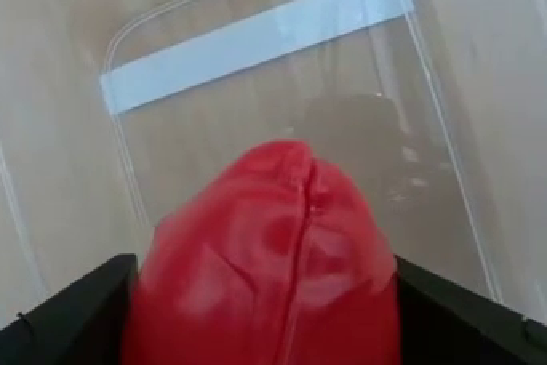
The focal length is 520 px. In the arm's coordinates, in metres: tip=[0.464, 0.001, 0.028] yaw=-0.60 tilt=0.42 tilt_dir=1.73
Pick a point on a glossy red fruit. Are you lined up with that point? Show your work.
Glossy red fruit: pixel (259, 352)
Where the gripper would land: (250, 272)
Gap right in the picture ≈ 0.010 m
Gap up in the picture ≈ -0.002 m
Picture right, in the arm's axes = (cos(yaw), sin(yaw)) = (cos(-0.60), sin(-0.60)) = (0.825, -0.565)
Picture up, in the arm's axes = (-sin(yaw), cos(yaw)) = (0.565, 0.825)
Move = gap right × picture right + gap up × picture up = 0.010 × (0.825, -0.565) + (-0.002) × (0.565, 0.825) = (0.007, -0.007) m
New position = tip + move = (0.464, 0.001) + (0.007, -0.007) = (0.471, -0.006) m
Length of the move = √(0.007² + (-0.007)²) = 0.010 m
Lined up (within 0.02 m)? 0.010 < 0.02, so yes
